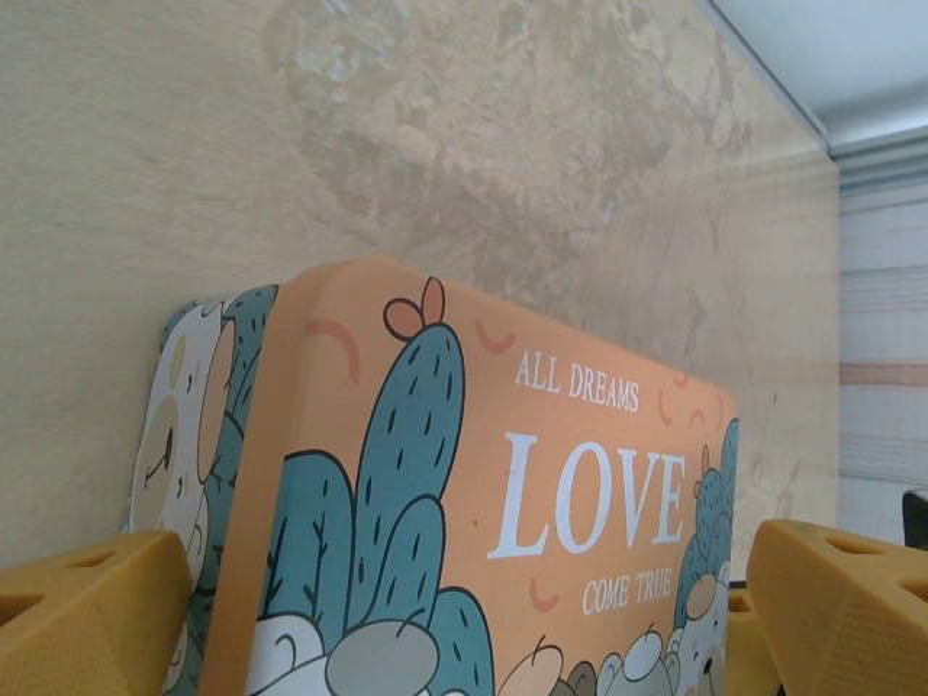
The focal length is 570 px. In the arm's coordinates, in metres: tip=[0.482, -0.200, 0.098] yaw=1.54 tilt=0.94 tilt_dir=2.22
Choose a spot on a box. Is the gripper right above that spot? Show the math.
Box: at (580, 479)
Where the gripper would land: (441, 550)
Gap right in the picture ≈ 0.043 m
Gap up in the picture ≈ 0.007 m
Picture right, in the arm's axes = (cos(yaw), sin(yaw)) = (cos(1.54), sin(1.54)) = (0.031, 1.000)
Picture up, in the arm's axes = (-sin(yaw), cos(yaw)) = (-1.000, 0.031)
Move = gap right × picture right + gap up × picture up = 0.043 × (0.031, 1.000) + 0.007 × (-1.000, 0.031) = (-0.006, 0.043) m
New position = tip + move = (0.482, -0.200) + (-0.006, 0.043) = (0.476, -0.157) m
Distance to move = √((-0.006)² + 0.043²) = 0.043 m
Lined up (within 0.02 m)? 0.043 ≥ 0.02, so no
